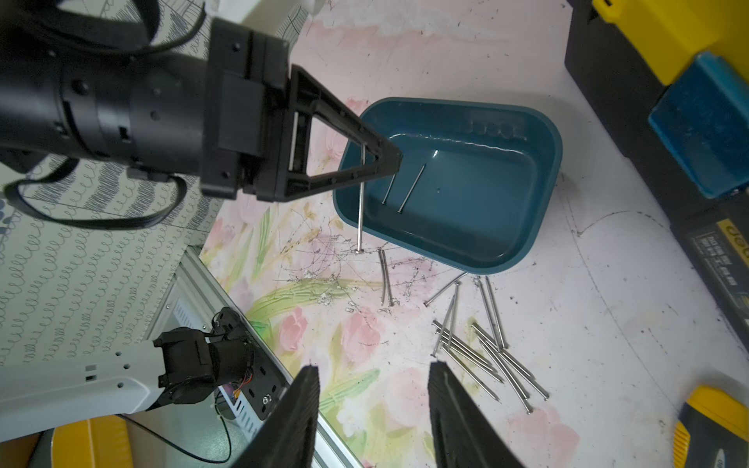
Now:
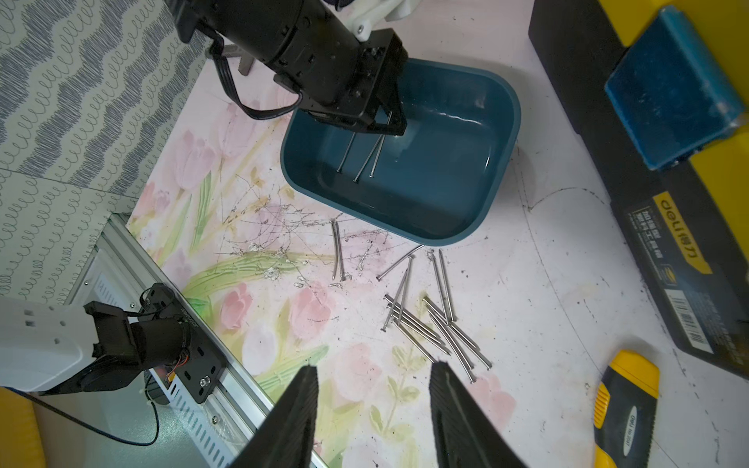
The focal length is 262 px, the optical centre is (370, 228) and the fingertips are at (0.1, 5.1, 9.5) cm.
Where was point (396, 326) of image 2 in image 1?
[446, 352]
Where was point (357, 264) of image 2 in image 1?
[404, 290]
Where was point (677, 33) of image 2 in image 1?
[716, 76]
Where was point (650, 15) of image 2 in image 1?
[687, 60]
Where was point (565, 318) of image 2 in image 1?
[628, 348]
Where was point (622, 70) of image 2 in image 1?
[664, 105]
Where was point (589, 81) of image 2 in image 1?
[633, 111]
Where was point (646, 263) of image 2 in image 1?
[719, 290]
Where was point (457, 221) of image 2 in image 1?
[503, 248]
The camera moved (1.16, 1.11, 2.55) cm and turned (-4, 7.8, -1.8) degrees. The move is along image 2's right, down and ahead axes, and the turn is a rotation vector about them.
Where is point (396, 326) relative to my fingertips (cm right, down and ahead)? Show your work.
Match in image 1: (446, 352)
Lens distortion: small
With the camera's turn undone = (446, 352) rotated by (4, -7.8, 1.8) degrees = (404, 329)
Parallax in x = 404 − 396 = 8 px, too small to triangulate
Estimated depth ≈ 30.4 cm
Right of the camera ≈ 3.0 cm
Down from the camera ≈ 10.6 cm
Offset = (right, down, depth) − fingertips = (3.0, 10.6, 30.4) − (0.1, 5.1, 9.5) = (2.9, 5.5, 20.9) cm
Between the fingers? no
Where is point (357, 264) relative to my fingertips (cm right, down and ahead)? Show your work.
Match in image 1: (404, 290)
Lens distortion: small
With the camera's turn undone = (404, 290) rotated by (4, -7.8, 1.8) degrees = (366, 271)
Parallax in x = 366 − 357 = 9 px, too small to triangulate
Estimated depth ≈ 33.6 cm
Right of the camera ≈ -1.7 cm
Down from the camera ≈ 4.2 cm
Offset = (right, down, depth) − fingertips = (-1.7, 4.2, 33.6) − (0.1, 5.1, 9.5) = (-1.8, -0.9, 24.1) cm
Between the fingers? no
